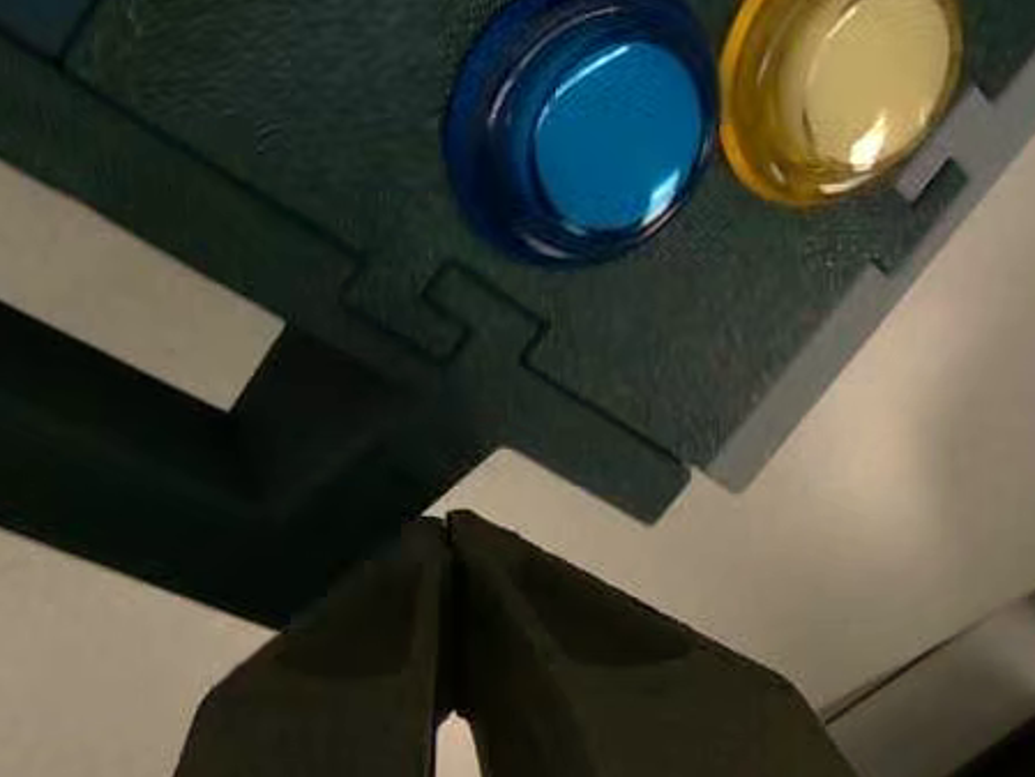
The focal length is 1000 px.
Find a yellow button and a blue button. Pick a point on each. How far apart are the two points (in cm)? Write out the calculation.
Yellow button: at (840, 54), depth ~ 11.4 cm
Blue button: at (582, 100), depth ~ 10.7 cm
Difference in the image plane ~ 3.2 cm
Depth difference = 11.4 - 10.7 = 0.7 cm
Total distance = sqrt(difference in the image plane**2 + depth difference**2) = sqrt(3.2**2 + 0.7**2) = 3.3 cm
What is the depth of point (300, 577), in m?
0.129
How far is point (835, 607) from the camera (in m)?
0.308
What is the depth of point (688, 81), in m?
0.110
